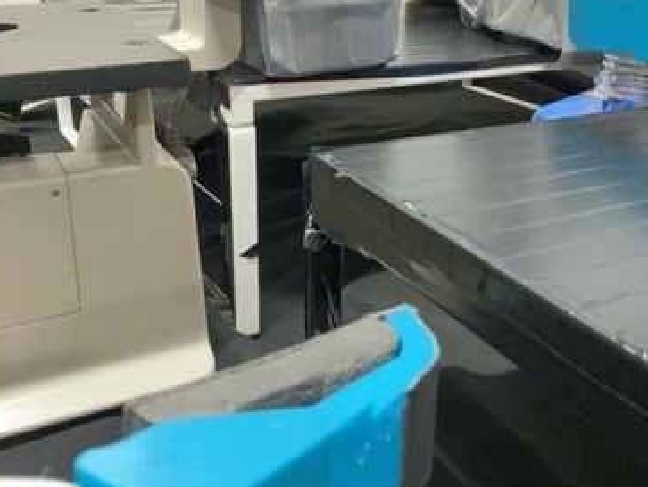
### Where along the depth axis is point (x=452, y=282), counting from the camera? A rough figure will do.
23 cm

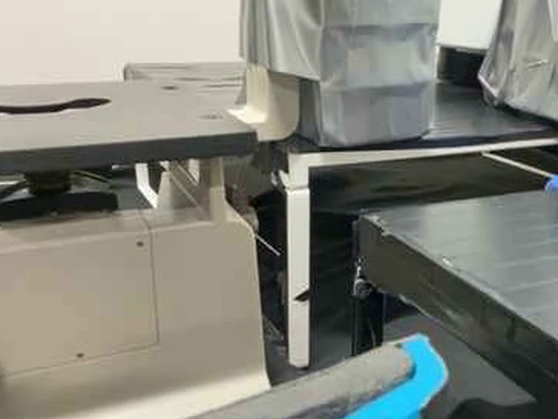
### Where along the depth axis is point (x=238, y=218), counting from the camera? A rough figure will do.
40 cm

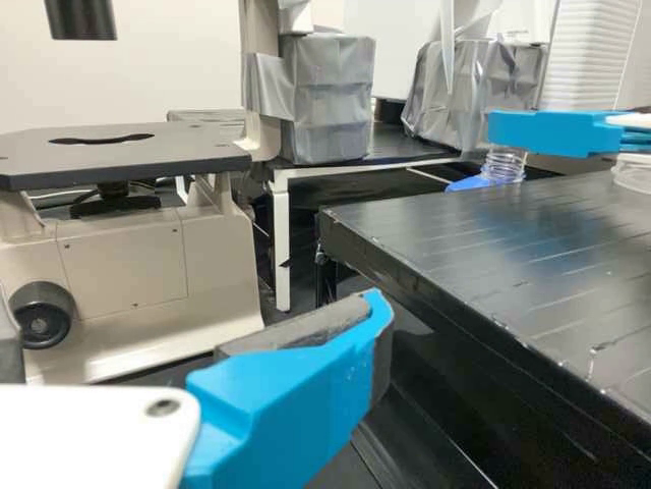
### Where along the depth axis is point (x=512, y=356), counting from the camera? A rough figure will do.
17 cm

